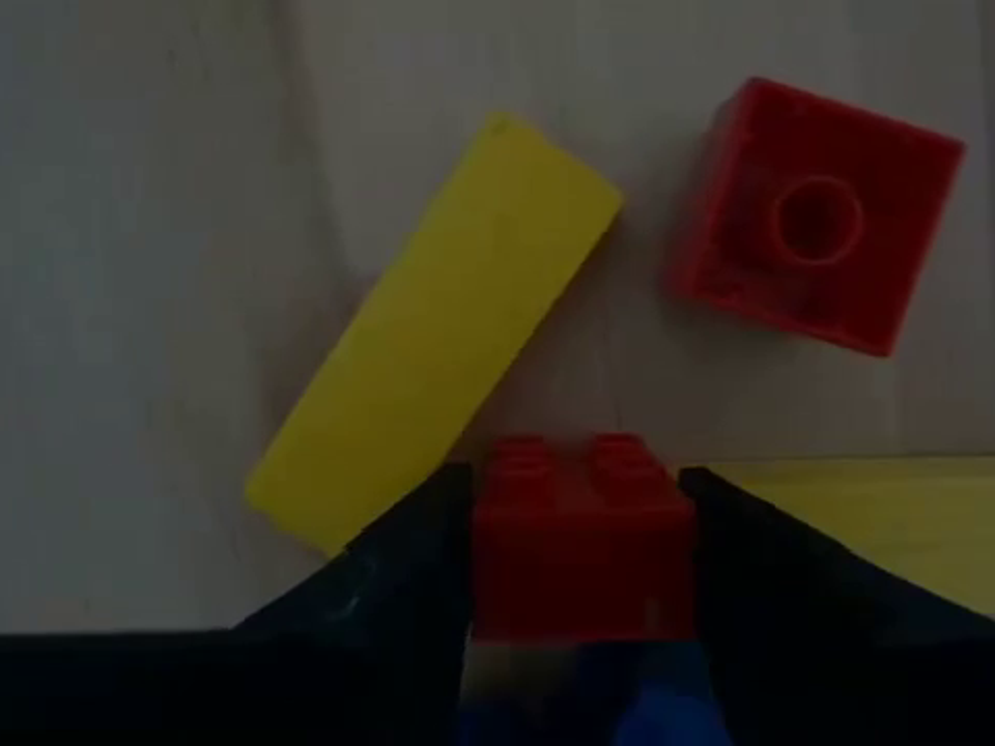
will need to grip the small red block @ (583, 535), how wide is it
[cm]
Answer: 2.8 cm or so.
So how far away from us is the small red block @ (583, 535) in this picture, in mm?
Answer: Its depth is about 85 mm.
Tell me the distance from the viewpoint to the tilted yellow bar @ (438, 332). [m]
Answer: I'd estimate 0.099 m.
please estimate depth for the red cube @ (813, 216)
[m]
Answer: The depth is 0.091 m.
